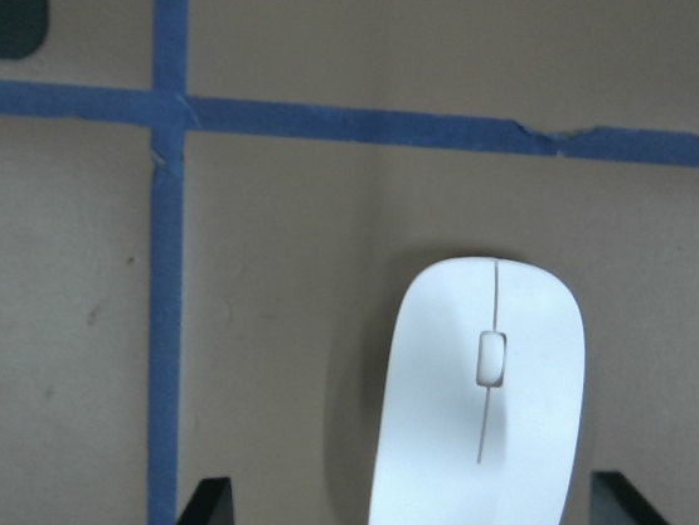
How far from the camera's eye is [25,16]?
0.17 metres

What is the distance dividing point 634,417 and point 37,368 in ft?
0.63

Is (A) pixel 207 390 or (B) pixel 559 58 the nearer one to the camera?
(B) pixel 559 58

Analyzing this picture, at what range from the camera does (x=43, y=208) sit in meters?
0.18

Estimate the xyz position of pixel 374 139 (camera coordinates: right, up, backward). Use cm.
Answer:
(0.7, 3.6, -17.2)

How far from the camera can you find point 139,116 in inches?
6.80

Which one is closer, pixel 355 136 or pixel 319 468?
pixel 355 136

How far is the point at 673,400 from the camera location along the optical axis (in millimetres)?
184

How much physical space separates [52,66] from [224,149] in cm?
5.4

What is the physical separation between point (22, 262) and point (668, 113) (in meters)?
0.20

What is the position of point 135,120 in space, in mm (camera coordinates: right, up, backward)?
(-63, 42, -173)

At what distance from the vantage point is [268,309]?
18.2 cm

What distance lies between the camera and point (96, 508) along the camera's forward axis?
0.20 metres

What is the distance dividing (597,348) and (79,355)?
0.16m

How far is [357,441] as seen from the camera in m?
0.19

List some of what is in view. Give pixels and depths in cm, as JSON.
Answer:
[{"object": "mouse", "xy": [483, 416], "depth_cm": 17.2}]

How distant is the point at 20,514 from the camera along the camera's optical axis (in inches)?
7.80
